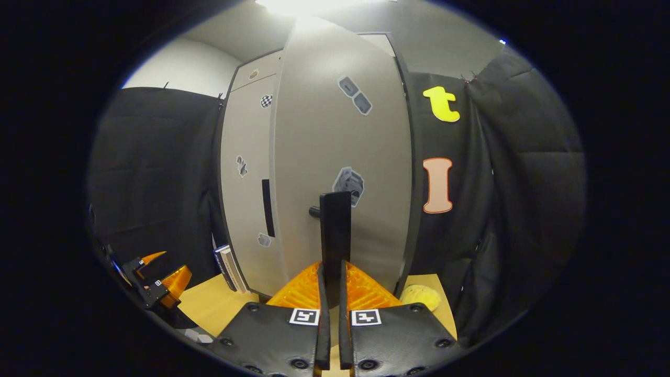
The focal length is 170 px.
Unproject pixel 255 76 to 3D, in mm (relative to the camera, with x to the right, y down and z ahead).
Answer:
(-244, -399, 353)

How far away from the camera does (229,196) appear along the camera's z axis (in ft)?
1.420

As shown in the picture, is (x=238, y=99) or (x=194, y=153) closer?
(x=238, y=99)

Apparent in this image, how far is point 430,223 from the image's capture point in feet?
2.685

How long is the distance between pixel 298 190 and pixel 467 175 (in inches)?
37.47

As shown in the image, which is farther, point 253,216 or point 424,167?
point 424,167

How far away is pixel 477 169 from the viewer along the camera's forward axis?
26.87 inches

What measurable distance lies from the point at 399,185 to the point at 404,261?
0.628ft

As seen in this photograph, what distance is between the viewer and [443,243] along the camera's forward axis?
31.39 inches

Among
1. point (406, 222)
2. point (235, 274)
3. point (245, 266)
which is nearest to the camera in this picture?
point (406, 222)

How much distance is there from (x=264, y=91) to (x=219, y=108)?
127.0 centimetres

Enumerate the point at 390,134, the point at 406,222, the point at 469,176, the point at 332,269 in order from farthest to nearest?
the point at 469,176 → the point at 406,222 → the point at 390,134 → the point at 332,269

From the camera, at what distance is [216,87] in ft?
3.924

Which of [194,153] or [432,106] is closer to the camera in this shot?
[432,106]

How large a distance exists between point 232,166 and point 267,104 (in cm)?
21.4

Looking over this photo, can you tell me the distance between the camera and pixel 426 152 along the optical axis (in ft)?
2.588

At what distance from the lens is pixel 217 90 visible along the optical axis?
119.9 cm

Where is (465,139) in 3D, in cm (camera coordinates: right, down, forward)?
(73.1, -34.0, 70.8)

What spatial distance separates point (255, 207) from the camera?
40.1 cm

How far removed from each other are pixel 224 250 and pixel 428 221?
3.380 ft

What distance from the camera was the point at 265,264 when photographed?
0.439 m

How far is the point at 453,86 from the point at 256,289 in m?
1.633

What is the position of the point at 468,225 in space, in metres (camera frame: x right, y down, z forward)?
(0.750, 0.216, 0.729)
